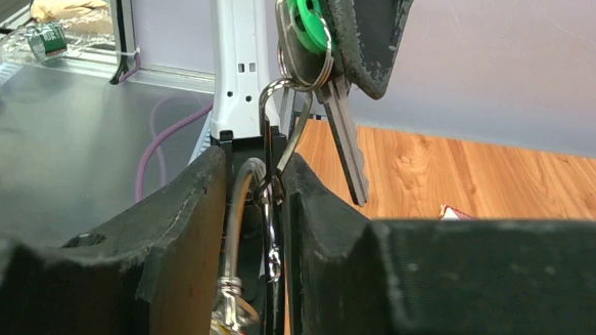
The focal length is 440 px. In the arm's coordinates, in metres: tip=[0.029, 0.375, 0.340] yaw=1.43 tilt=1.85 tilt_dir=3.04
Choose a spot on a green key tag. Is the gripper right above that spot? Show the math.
Green key tag: at (309, 30)
Spot straight below the gripper: (253, 158)
Error right in the image ~ 0.008 m
Error up in the image ~ -0.023 m, ignoring height (the point only appears above the landing spot because of the viewpoint)
Image right, in the arm's axes = (cos(yaw), sin(yaw)) = (cos(1.43), sin(1.43)) = (0.140, 0.990)
Image up, in the arm's axes = (-sin(yaw), cos(yaw)) = (-0.990, 0.140)
Move = error right * image right + error up * image up = 0.008 * (0.140, 0.990) + (-0.023) * (-0.990, 0.140) = (0.024, 0.005) m
Goal = tip + move = (0.029, 0.375) + (0.024, 0.005) = (0.053, 0.380) m
Distance to move = sqrt(0.024**2 + 0.005**2) = 0.025 m
Lined up (within 0.02 m)? 0.025 >= 0.02, so no
